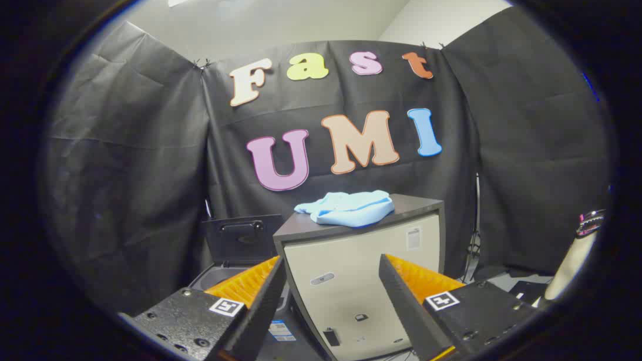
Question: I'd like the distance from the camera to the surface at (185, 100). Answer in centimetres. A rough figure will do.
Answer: 75

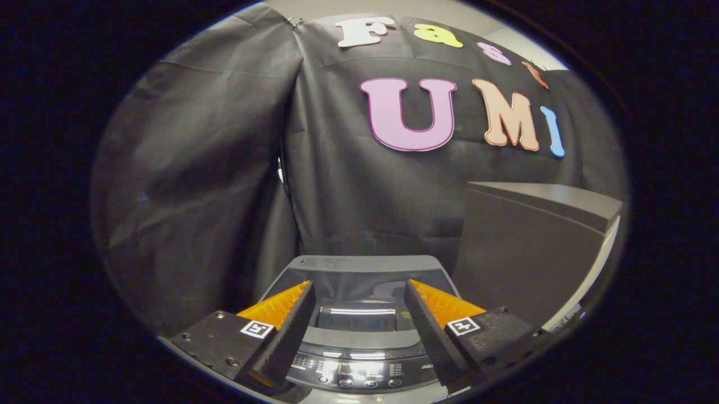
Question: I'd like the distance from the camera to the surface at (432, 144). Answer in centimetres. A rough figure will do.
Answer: 30

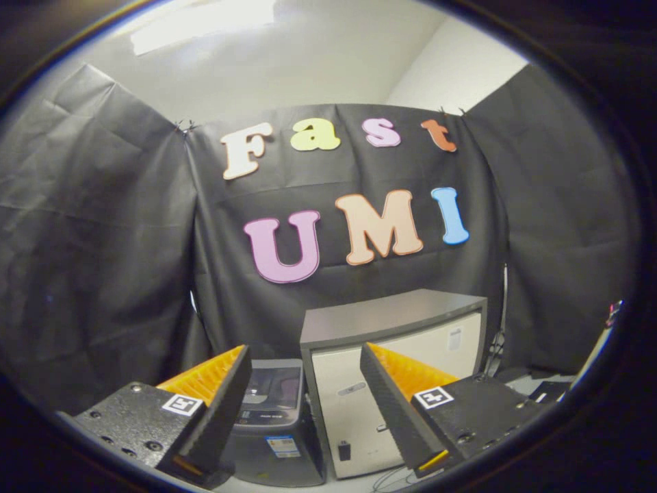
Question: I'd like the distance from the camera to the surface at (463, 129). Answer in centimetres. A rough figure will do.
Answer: 80

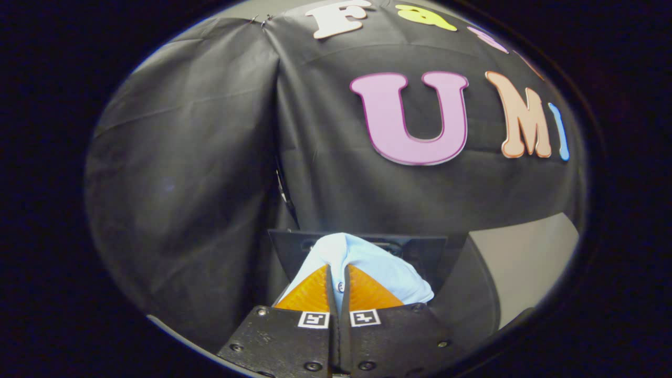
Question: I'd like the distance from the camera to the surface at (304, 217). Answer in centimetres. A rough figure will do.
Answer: 55

